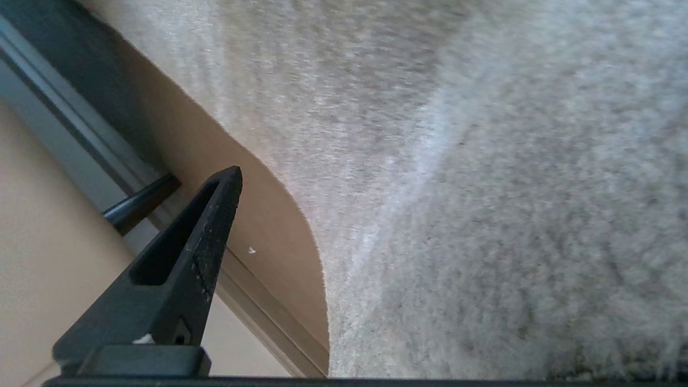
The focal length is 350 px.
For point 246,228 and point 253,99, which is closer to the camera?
point 253,99

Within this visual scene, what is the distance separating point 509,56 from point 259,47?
0.16 metres

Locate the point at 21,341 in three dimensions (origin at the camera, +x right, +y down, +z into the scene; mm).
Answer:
(-452, 205, 484)

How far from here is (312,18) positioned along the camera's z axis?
0.591ft

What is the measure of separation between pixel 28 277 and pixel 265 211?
0.954 ft

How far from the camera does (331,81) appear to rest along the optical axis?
0.653 ft

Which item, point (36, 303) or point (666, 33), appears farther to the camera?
point (36, 303)

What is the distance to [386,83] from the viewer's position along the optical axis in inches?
6.69

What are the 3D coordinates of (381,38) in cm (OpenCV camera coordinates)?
(1.7, -7.1, 15.7)

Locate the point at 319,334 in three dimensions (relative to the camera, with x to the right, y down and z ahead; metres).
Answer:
(-0.047, 0.251, 0.623)

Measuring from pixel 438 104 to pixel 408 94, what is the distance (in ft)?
0.05

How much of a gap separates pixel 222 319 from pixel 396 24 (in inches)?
24.65

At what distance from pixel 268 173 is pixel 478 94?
262 millimetres

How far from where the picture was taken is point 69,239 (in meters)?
0.42

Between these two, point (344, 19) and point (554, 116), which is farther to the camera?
point (344, 19)

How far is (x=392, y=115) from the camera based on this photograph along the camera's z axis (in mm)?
178

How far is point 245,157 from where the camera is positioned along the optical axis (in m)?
0.38

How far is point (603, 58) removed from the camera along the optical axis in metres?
0.10

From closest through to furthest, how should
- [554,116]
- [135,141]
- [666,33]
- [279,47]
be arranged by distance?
[666,33] → [554,116] → [279,47] → [135,141]

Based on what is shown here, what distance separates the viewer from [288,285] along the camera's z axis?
1.804ft

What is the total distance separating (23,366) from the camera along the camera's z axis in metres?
0.53

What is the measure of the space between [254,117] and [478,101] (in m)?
0.20

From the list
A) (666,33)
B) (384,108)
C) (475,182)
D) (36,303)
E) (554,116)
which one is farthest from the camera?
(36,303)
